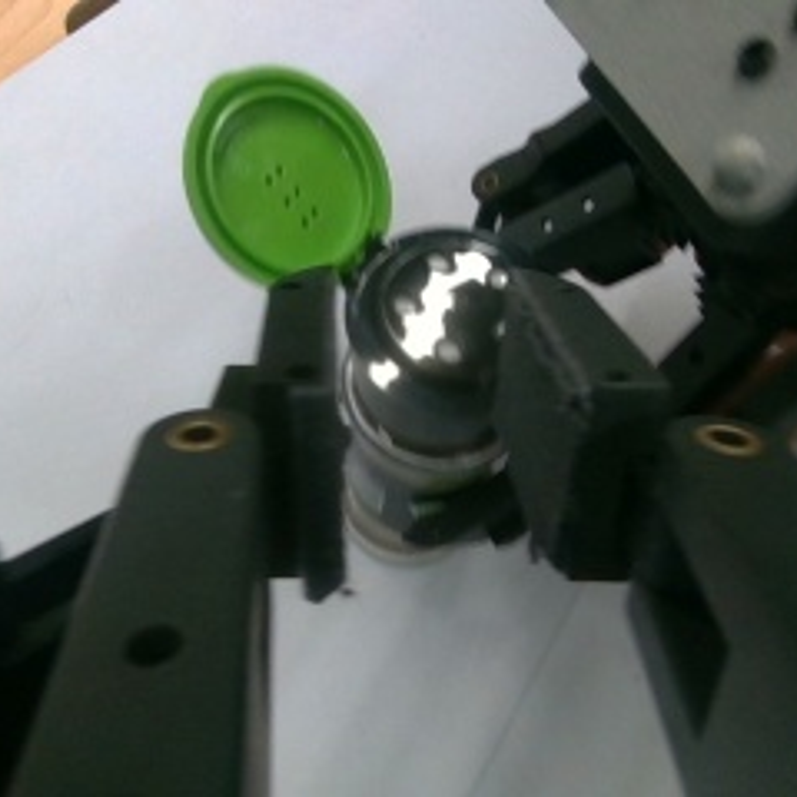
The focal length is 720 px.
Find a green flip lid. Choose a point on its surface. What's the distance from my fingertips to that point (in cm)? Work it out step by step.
Where the fingertips would meet: pixel (407, 367), depth: about 10.8 cm
Green flip lid: pixel (283, 174), depth: about 13.0 cm
Ahead = object depth - fingertip depth = 13.0 - 10.8 = 2.2 cm
Right of the fingertips: about -2.1 cm
Down from the fingertips: about -3.6 cm
Distance = sqrt(ahead^2 + right^2 + down^2) = sqrt(2.2^2 + (-2.1)^2 + (-3.6)^2) = 4.7 cm
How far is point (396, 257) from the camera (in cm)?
13.2
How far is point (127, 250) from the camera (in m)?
0.264
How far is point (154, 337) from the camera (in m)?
0.248
